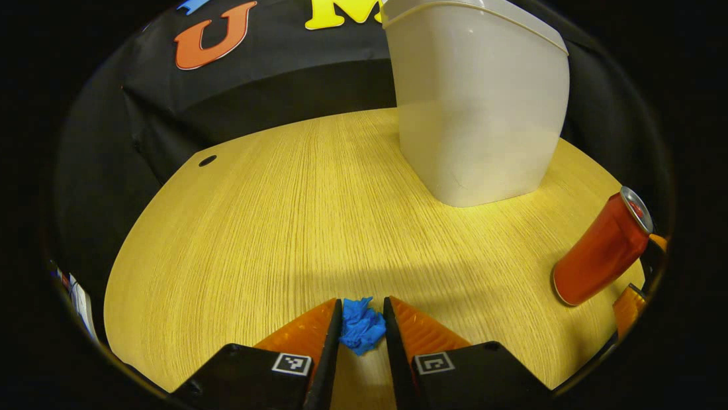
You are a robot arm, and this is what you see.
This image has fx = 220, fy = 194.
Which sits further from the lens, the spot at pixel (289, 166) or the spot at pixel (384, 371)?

Checking the spot at pixel (384, 371) against the spot at pixel (289, 166), the farther from the camera turns out to be the spot at pixel (289, 166).

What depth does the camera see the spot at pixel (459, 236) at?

From the lens, the spot at pixel (459, 236) is about 17.6 centimetres away.

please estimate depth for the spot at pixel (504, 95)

The spot at pixel (504, 95) lies at roughly 11.6 centimetres from the camera.

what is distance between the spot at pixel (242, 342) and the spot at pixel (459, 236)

The segment joining the spot at pixel (242, 342) and the spot at pixel (459, 236) has a length of 21.3 centimetres.

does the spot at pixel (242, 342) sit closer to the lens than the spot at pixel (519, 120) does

yep

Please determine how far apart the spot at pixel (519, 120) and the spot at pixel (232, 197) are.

Measured point to point, the spot at pixel (519, 120) and the spot at pixel (232, 197) are 35.5 centimetres apart.

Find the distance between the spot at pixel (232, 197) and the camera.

The depth of the spot at pixel (232, 197) is 26.4 centimetres.

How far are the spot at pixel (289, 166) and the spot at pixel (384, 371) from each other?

The distance from the spot at pixel (289, 166) to the spot at pixel (384, 371) is 31.6 centimetres.

